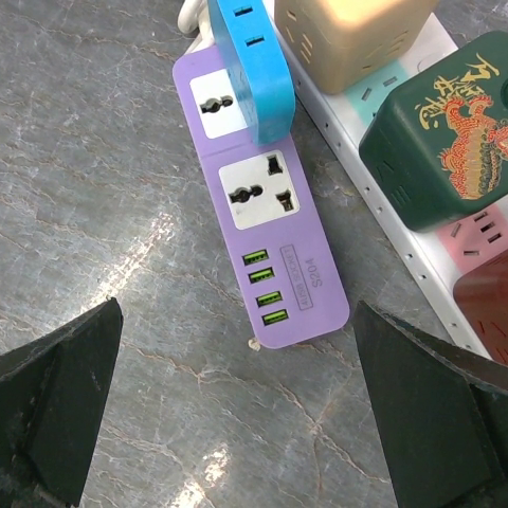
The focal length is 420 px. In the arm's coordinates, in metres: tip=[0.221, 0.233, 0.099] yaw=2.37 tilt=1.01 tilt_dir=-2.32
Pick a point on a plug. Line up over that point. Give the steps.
Plug: pixel (342, 41)
Going straight down, the gripper lands at: (243, 313)
Gap right in the image ≈ 0.044 m
Gap up in the image ≈ 0.110 m
Image right, in the arm's axes = (cos(yaw), sin(yaw)) = (cos(2.37), sin(2.37)) = (-0.717, 0.697)
Image up, in the arm's axes = (-sin(yaw), cos(yaw)) = (-0.697, -0.717)
Move = gap right × image right + gap up × image up = 0.044 × (-0.717, 0.697) + 0.110 × (-0.697, -0.717) = (-0.108, -0.048) m
Target = tip + move = (0.221, 0.233) + (-0.108, -0.048) = (0.113, 0.185) m
Distance to move = √((-0.108)² + (-0.048)²) = 0.118 m
Already lined up (within 0.02 m)? 0.118 ≥ 0.02, so no
